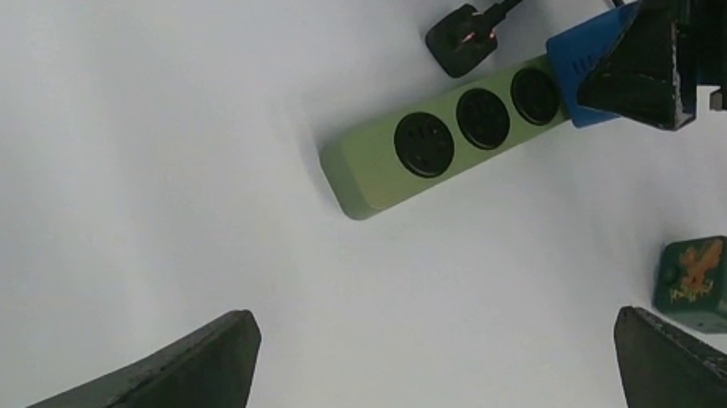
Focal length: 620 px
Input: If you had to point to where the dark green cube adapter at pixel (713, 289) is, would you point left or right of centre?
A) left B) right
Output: B) right
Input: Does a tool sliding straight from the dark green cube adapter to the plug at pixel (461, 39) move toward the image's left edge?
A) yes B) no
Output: A) yes
